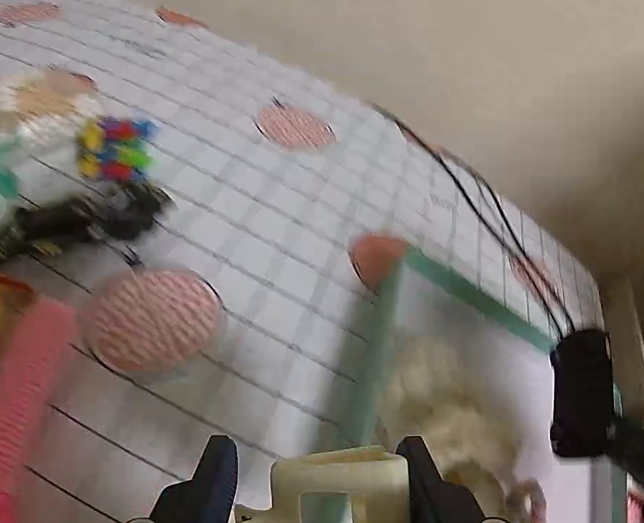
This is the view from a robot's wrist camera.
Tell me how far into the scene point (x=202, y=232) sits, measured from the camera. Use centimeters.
21.4
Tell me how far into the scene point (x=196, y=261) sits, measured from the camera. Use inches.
7.9
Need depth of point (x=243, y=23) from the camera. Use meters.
0.413
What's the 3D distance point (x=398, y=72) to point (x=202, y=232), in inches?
11.7
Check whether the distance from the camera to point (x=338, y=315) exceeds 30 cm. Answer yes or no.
no
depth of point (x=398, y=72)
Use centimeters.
41.1
